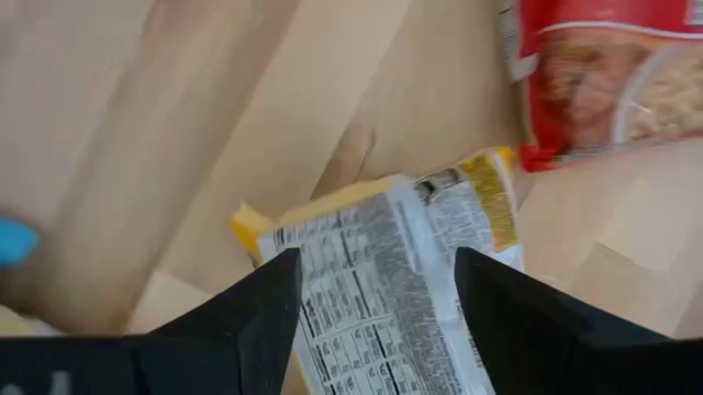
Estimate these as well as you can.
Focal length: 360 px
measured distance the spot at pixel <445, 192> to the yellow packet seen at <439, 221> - 1.1cm
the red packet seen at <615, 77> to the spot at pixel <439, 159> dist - 7.0cm
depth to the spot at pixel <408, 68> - 15.5cm
